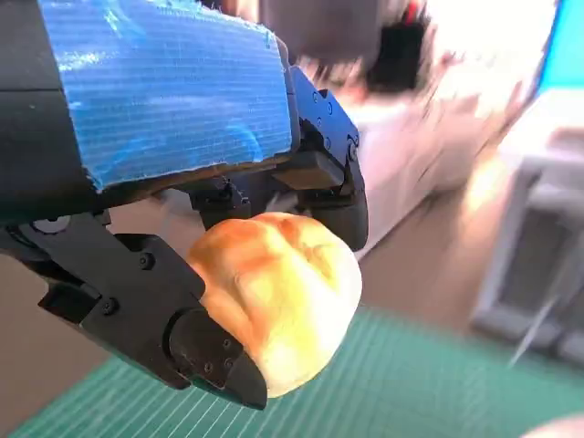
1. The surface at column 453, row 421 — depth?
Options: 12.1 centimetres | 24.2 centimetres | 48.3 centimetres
24.2 centimetres
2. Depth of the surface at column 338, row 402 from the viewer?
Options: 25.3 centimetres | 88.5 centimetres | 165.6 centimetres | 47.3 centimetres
25.3 centimetres
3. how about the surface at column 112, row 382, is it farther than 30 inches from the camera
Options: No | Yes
No
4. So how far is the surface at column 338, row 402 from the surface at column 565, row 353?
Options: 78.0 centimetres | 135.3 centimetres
135.3 centimetres
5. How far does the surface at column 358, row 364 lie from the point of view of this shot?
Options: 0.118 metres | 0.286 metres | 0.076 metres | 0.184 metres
0.286 metres
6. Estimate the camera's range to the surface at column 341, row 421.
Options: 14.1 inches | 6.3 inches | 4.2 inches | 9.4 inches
9.4 inches
